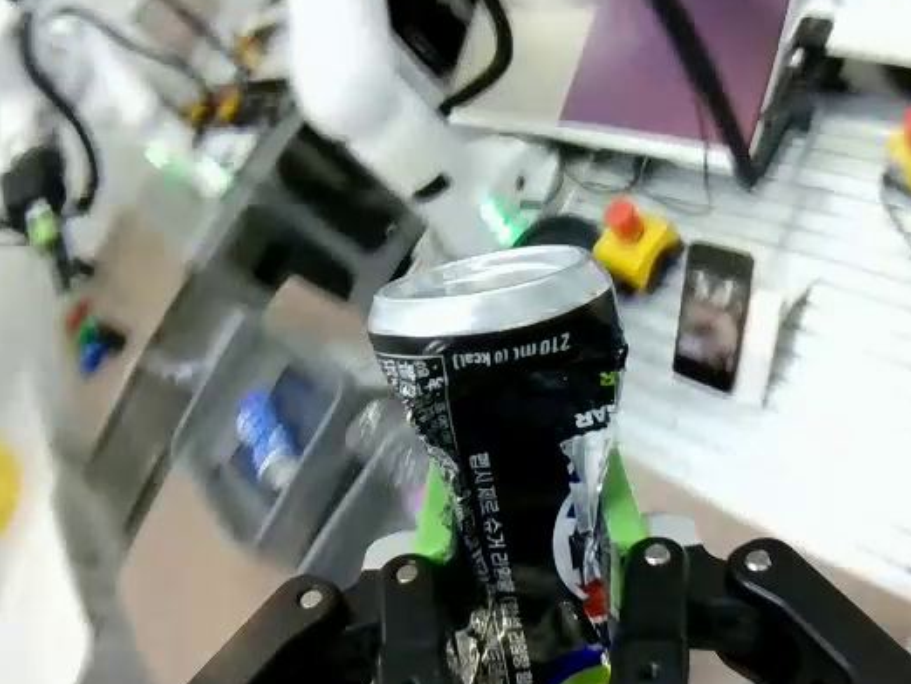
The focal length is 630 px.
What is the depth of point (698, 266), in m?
0.614
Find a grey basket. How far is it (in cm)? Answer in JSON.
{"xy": [280, 526], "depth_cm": 60.4}
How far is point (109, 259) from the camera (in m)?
2.187
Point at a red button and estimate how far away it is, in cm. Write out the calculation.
Position in the image: (622, 218)
Edges: (609, 205), (639, 234)
Apparent size = sqrt((639 - 609)^2 + (234 - 205)^2) = 42 px
Physical size ≈ 4.8 cm
Distance from the camera = focal length * physical size / apparent size = 630 * 4.8 / 42 = 72.0 cm
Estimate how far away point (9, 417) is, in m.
1.804
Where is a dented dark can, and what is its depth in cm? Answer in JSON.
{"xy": [501, 349], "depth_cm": 11.2}
